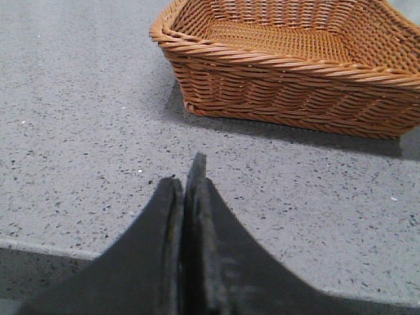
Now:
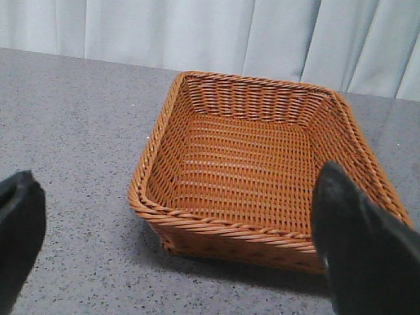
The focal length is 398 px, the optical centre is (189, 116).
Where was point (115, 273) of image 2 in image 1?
[135, 125]
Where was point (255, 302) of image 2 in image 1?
[296, 154]
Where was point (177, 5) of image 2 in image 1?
out of view
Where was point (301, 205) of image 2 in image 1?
hidden
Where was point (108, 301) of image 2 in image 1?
[128, 144]
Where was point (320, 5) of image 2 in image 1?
out of view
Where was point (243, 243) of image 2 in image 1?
[285, 81]
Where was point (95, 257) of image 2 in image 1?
[111, 113]
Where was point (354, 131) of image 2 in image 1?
[397, 16]
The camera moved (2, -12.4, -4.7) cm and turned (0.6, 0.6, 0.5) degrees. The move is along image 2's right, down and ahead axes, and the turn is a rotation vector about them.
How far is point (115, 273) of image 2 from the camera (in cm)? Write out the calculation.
Same point in image 1: (135, 125)
Lens distortion: small
With the camera's turn undone = (135, 125) rotated by (-0.6, -0.6, -0.5) degrees = (131, 130)
Disparity in y = 130 − 273 = -143 px
Pixels from centre = 130 − 116 = 14 px
Depth = (focal length × move down − pixels from centre × move ahead) ÷ disparity = (398 × (-12.4) − 14 × (-4.7)) ÷ (-143) = (-4935.2 − (-65.8)) ÷ (-143) = -4869.4 ÷ (-143) = 34.1 cm
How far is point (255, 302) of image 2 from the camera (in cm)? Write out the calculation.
Same point in image 1: (296, 154)
Lens distortion: small
With the camera's turn undone = (296, 154) rotated by (-0.6, -0.6, -0.5) degrees = (292, 157)
Disparity in y = 157 − 302 = -145 px
Pixels from centre = 157 − 116 = 41 px
Depth = (focal length × move down − pixels from centre × move ahead) ÷ disparity = (398 × (-12.4) − 41 × (-4.7)) ÷ (-145) = (-4935.2 − (-192.7)) ÷ (-145) = -4742.5 ÷ (-145) = 32.7 cm
